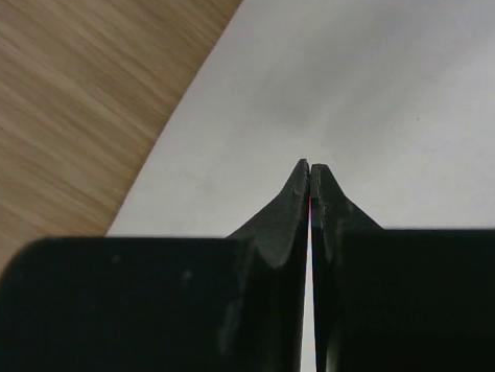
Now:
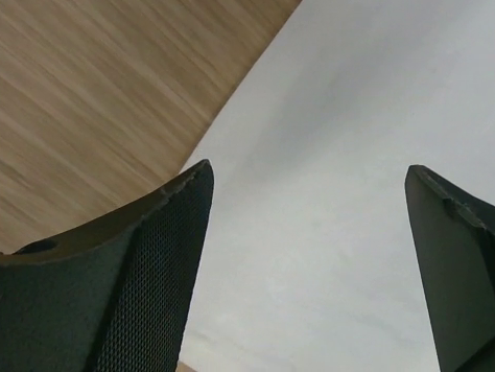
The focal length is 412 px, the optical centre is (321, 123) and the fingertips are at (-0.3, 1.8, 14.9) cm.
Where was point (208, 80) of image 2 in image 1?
[146, 90]
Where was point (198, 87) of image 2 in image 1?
[135, 98]
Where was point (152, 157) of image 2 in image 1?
[94, 184]
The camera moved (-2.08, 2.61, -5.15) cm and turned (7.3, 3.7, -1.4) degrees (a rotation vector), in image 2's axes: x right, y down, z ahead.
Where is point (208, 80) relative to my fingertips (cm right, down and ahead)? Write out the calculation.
In image 1: (146, 90)
Lens distortion: small
With the camera's turn undone = (146, 90) rotated by (-7.3, -3.7, 1.4) degrees = (114, 138)
Shift in x = 114 - 208 = -94 px
Pixels from centre = 114 - 321 = -207 px
Depth = (focal length × move right - pixels from centre × move ahead) / shift = (412 × (-2.08) - (-207) × (-5.15)) / (-94) = (-856.96 - 1066.05) / (-94) = -1923.01 / (-94) = 20.5 cm
Right of the camera = (x - centre x) × depth / focal length = (208 - 321) × 20.5 / 412 = -5.6 cm
Down from the camera = (y - centre y) × depth / focal length = (80 - 123) × 20.5 / 412 = -2.1 cm
From the fingertips = (right, down, depth) - fingertips = (-5.6, -2.1, 20.5) - (-0.3, 1.8, 14.9) = (-5.3, -3.9, 5.6) cm
If I closed now, would that point be between the fingertips? no
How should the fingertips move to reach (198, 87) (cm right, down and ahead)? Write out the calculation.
In image 1: (135, 98)
Lens distortion: small
With the camera's turn undone = (135, 98) rotated by (-7.3, -3.7, 1.4) degrees = (102, 146)
Shift in x = 102 - 198 = -96 px
Pixels from centre = 102 - 321 = -219 px
Depth = (focal length × move right - pixels from centre × move ahead) / shift = (412 × (-2.08) - (-219) × (-5.15)) / (-96) = (-856.96 - 1127.85) / (-96) = -1984.81 / (-96) = 20.7 cm
Right of the camera = (x - centre x) × depth / focal length = (198 - 321) × 20.7 / 412 = -6.2 cm
Down from the camera = (y - centre y) × depth / focal length = (87 - 123) × 20.7 / 412 = -1.8 cm
From the fingertips = (right, down, depth) - fingertips = (-6.2, -1.8, 20.7) - (-0.3, 1.8, 14.9) = (-5.9, -3.6, 5.8) cm
If I closed now, would that point be between the fingertips? no
